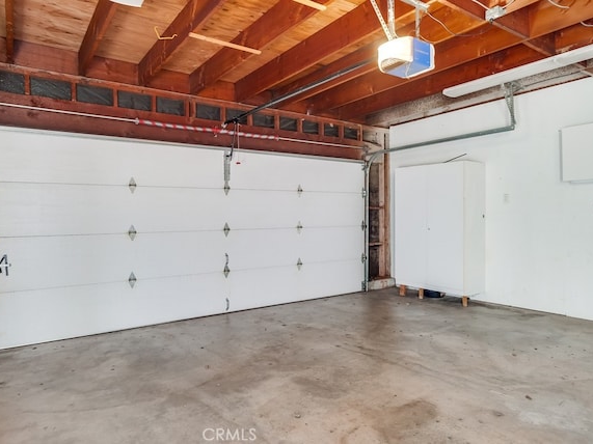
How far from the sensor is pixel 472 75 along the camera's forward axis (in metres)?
4.77

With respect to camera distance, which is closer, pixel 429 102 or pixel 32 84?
pixel 32 84

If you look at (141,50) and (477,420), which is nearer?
(477,420)

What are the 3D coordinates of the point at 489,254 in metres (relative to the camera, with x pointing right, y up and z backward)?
(2.64, -0.45, -5.43)

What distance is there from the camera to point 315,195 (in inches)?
236

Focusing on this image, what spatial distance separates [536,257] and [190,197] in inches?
171

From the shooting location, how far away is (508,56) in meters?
4.41

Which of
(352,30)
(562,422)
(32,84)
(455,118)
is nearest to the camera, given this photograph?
(562,422)

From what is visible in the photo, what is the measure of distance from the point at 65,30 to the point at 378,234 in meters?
5.09

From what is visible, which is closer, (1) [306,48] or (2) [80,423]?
(2) [80,423]

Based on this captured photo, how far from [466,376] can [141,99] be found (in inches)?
175

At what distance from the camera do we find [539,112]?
193 inches

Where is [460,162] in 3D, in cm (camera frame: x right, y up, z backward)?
(218, 79, -528)

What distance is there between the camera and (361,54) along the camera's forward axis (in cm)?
415

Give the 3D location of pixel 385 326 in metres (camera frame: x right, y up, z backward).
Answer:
(1.00, -1.17, -4.47)

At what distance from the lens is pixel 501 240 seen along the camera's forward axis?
5.30 m

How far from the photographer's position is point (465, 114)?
18.6 feet

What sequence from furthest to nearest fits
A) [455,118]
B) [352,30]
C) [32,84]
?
[455,118] → [32,84] → [352,30]

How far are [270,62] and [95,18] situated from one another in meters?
1.83

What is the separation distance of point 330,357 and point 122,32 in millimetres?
3639

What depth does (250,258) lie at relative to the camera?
5.36 metres

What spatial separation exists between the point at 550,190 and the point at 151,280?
488cm

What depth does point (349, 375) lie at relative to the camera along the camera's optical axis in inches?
124
